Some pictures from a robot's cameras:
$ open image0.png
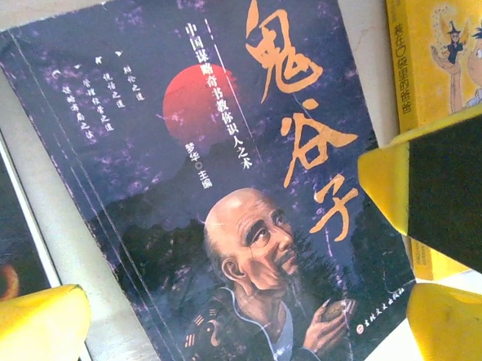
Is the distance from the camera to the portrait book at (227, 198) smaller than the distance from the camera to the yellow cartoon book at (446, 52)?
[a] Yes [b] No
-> a
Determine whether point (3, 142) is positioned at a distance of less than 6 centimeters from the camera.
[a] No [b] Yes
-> a
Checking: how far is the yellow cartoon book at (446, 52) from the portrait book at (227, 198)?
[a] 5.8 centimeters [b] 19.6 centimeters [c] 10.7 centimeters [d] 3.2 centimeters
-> b
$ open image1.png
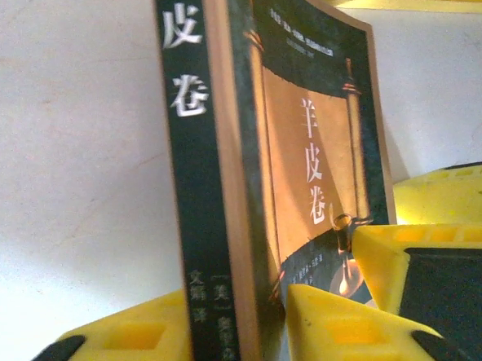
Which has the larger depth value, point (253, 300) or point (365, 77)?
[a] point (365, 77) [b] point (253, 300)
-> a
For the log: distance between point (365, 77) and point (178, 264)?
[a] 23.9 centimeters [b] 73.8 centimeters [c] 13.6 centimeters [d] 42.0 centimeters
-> c
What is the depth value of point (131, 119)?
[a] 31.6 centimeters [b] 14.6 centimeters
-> b
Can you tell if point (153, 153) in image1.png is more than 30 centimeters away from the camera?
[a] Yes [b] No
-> b
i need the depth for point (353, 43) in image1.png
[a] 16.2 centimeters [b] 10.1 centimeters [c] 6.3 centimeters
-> a
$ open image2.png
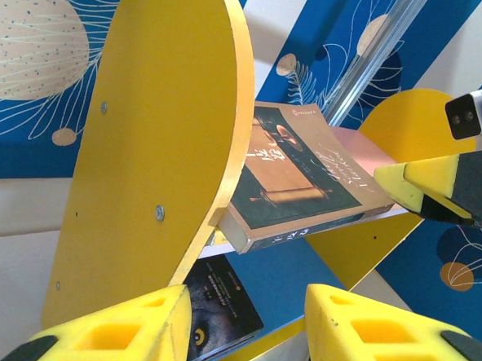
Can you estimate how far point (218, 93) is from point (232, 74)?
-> 1.4 centimeters
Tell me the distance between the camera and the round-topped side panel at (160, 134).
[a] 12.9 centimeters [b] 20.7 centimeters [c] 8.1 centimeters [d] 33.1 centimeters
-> b
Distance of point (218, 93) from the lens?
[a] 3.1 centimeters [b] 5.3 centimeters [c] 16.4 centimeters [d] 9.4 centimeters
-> c
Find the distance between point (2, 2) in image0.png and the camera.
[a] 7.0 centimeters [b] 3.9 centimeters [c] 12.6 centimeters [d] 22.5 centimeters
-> c
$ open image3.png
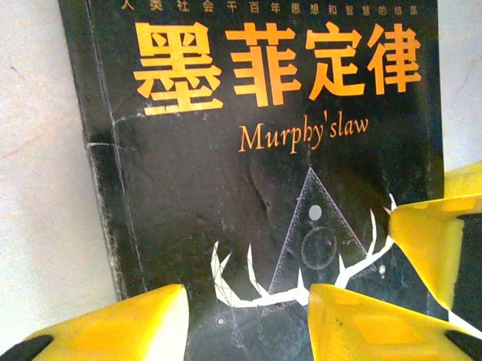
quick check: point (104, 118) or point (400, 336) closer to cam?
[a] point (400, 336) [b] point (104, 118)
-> a
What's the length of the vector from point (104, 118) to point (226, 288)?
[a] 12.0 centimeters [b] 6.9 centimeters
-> b
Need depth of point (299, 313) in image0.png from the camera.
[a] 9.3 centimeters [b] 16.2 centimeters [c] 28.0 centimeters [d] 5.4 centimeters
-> b
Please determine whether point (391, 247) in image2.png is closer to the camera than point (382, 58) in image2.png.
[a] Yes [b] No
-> a
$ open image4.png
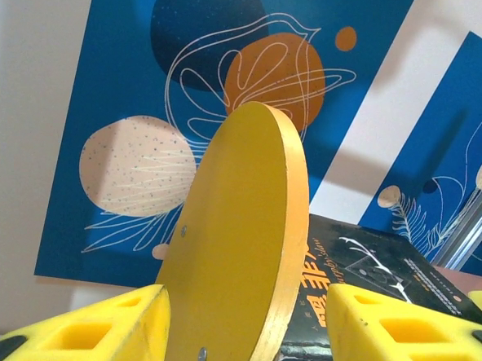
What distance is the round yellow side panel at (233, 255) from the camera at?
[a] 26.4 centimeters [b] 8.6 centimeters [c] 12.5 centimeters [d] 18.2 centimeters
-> d
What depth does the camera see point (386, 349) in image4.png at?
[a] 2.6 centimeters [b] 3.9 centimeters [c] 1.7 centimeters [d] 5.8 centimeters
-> d
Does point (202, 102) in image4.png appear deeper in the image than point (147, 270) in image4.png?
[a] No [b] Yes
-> a
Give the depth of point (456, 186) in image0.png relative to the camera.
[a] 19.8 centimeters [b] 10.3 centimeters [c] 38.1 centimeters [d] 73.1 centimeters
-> b
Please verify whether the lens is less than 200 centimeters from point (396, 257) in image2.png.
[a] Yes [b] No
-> a
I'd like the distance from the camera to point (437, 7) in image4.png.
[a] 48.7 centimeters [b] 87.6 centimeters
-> a
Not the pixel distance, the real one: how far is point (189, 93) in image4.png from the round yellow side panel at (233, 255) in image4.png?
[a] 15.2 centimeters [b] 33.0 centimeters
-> b
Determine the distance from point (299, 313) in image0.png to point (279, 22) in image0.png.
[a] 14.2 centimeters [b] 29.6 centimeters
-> a
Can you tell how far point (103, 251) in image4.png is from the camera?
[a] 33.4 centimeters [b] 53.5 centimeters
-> b
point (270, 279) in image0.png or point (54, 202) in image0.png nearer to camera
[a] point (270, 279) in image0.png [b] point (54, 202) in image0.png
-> b
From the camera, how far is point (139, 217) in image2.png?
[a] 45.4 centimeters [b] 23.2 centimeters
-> b
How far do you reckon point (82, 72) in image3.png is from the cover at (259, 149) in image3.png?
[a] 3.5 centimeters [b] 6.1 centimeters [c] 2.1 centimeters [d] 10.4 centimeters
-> b
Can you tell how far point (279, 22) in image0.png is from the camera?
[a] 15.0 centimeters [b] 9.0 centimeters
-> a
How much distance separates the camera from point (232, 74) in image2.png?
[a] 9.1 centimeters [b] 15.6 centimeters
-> b
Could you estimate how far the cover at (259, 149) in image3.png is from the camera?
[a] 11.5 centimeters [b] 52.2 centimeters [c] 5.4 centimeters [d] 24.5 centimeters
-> a
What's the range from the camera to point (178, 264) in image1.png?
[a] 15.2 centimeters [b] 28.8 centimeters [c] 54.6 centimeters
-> a
